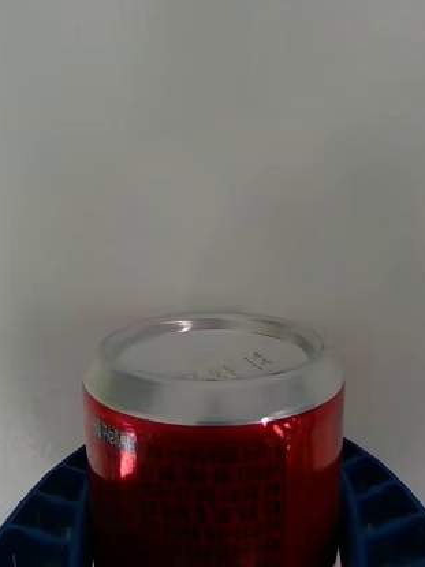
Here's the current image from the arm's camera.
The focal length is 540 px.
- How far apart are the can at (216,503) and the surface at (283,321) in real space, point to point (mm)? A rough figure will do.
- About 51 millimeters
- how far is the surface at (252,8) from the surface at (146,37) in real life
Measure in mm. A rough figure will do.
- About 25 millimeters
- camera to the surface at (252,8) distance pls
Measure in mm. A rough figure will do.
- About 120 millimeters
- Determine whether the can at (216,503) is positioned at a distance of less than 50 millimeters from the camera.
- No
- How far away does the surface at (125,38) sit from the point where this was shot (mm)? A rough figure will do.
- About 125 millimeters
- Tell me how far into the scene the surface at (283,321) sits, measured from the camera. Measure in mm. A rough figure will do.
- About 133 millimeters
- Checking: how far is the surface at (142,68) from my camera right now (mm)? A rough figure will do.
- About 126 millimeters
